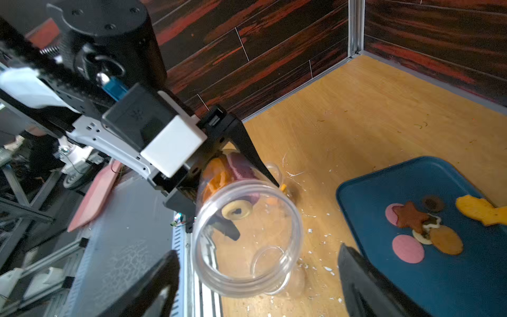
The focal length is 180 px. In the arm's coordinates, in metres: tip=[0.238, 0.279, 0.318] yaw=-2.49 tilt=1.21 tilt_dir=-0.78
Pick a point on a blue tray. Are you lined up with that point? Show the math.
Blue tray: pixel (458, 285)
Where the gripper would land if lowered straight down: (261, 261)
Gap right in the picture ≈ 0.204 m
Gap up in the picture ≈ 0.018 m, after correcting for the viewing angle (in raw pixels, the point is below the landing spot)
Picture right, in the arm's axes = (cos(yaw), sin(yaw)) = (cos(-2.49), sin(-2.49)) = (-0.795, -0.606)
Picture up, in the arm's axes = (-sin(yaw), cos(yaw)) = (0.606, -0.795)
Move = gap right · picture right + gap up · picture up = 0.204 · (-0.795, -0.606) + 0.018 · (0.606, -0.795) = (-0.151, -0.138) m
Goal = tip + move = (0.238, 0.279) + (-0.151, -0.138) = (0.087, 0.141) m
Distance to move = √((-0.151)² + (-0.138)²) = 0.205 m
Lined up (within 0.02 m)? 0.205 ≥ 0.02, so no
